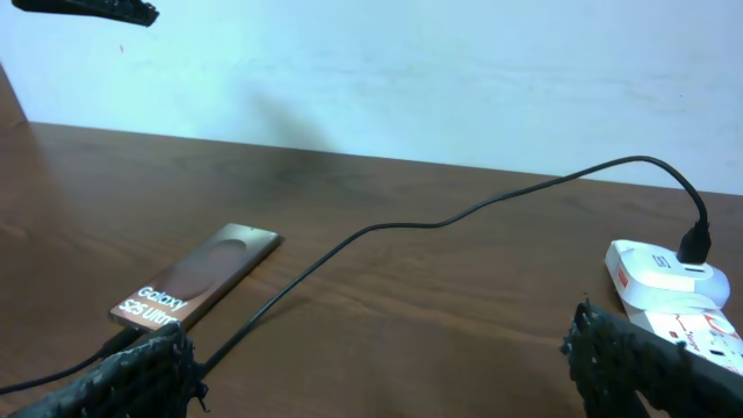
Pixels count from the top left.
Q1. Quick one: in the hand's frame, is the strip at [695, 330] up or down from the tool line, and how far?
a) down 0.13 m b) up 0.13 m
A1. a

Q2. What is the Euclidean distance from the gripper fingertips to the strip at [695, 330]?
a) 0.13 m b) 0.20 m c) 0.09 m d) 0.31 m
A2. d

